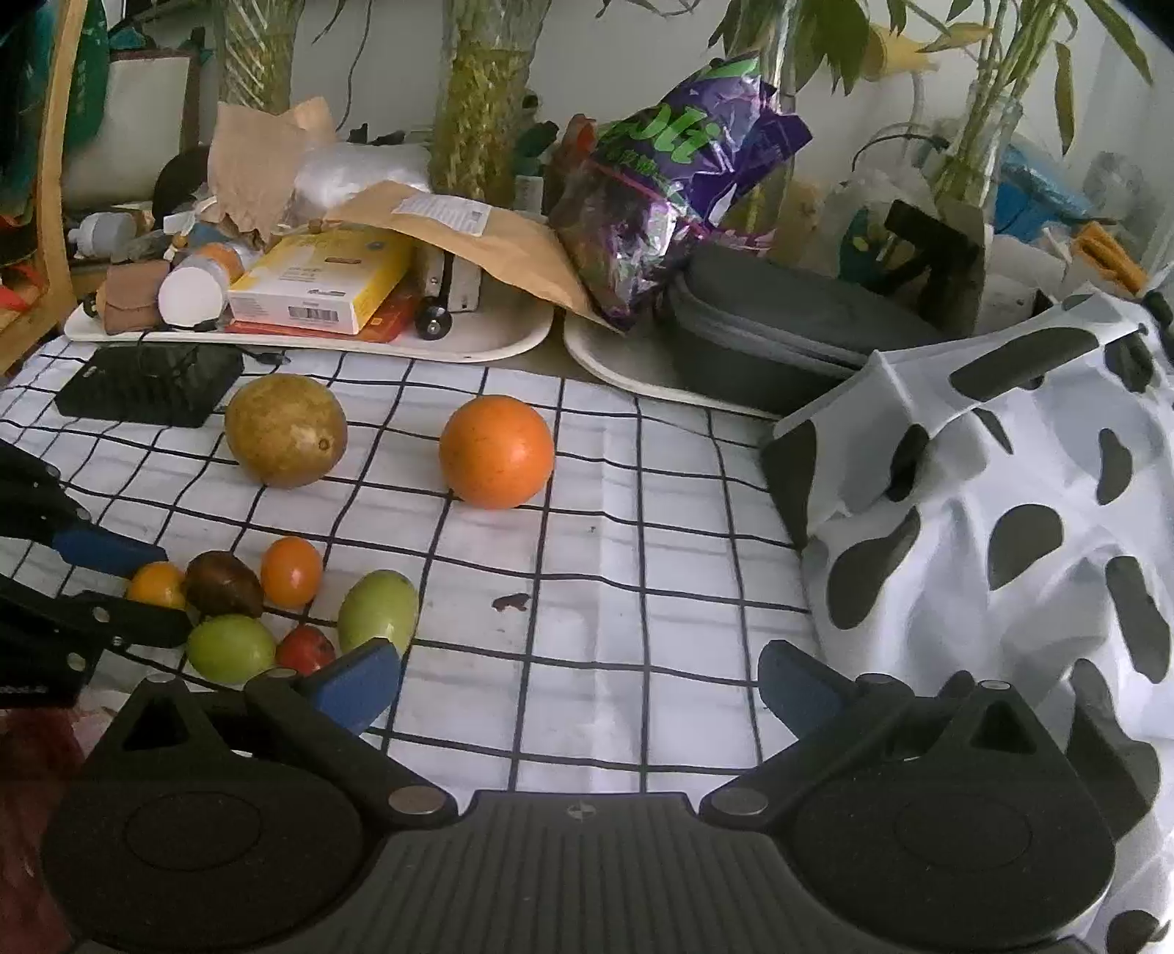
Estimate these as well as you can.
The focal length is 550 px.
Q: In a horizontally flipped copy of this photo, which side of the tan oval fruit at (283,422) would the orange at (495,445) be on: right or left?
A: Left
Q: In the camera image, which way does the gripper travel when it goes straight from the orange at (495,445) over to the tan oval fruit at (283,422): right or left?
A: Left
